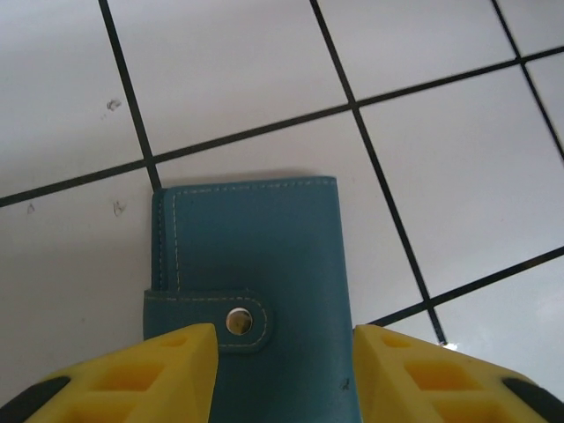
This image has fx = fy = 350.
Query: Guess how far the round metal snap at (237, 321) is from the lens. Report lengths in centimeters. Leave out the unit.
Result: 13.3
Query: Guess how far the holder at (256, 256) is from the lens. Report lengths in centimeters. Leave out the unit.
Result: 14.2
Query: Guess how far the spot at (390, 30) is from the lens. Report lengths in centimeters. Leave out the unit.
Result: 17.9
